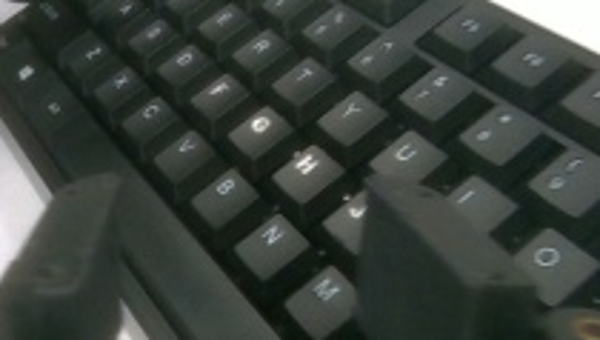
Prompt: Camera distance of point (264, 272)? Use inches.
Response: Approximately 5.6 inches.

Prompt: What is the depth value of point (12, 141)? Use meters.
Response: About 0.206 meters.

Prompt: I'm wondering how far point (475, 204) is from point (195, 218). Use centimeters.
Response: It comes to 6.5 centimeters.

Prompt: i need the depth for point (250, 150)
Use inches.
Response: The camera is 6.4 inches from point (250, 150).

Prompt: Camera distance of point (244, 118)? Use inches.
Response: Roughly 6.8 inches.

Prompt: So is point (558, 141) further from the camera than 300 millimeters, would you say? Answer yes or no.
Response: no

